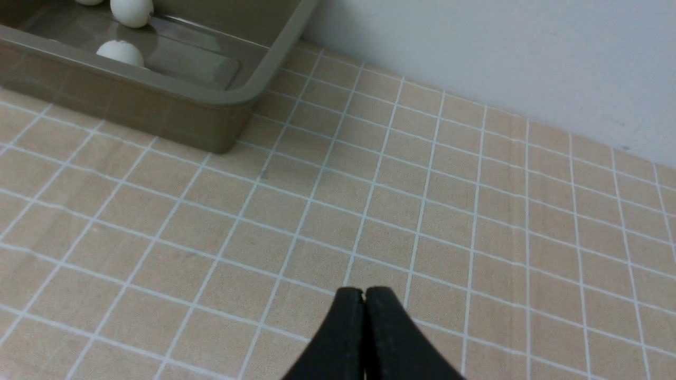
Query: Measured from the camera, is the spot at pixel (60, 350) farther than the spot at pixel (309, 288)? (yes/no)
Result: no
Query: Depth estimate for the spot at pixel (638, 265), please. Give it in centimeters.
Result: 43.1
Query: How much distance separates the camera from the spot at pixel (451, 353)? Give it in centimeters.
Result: 34.5
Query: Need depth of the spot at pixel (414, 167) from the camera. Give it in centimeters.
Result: 45.4
